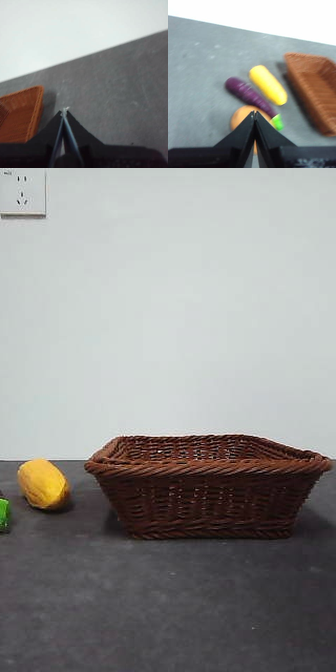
The lateral move that lines the hand up with the basket located at (10, 120) is 18.1 centimeters to the left.
Along the tool axis, the basket located at (10, 120) sits beyond the tool tip by 33.1 centimeters.
To point straight at the basket located at (10, 120), the robot's hand shifts in its camera picture down.
